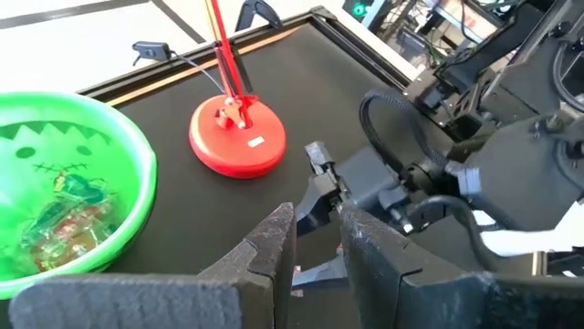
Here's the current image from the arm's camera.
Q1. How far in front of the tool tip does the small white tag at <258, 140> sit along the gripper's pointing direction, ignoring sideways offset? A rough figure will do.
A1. approximately 34 centimetres

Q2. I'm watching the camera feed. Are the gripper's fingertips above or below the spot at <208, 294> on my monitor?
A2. above

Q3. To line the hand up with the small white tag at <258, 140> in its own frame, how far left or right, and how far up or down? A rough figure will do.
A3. left: 6 centimetres, then down: 6 centimetres

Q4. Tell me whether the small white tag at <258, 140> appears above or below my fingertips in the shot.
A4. above

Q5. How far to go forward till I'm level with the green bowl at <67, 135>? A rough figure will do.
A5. approximately 18 centimetres

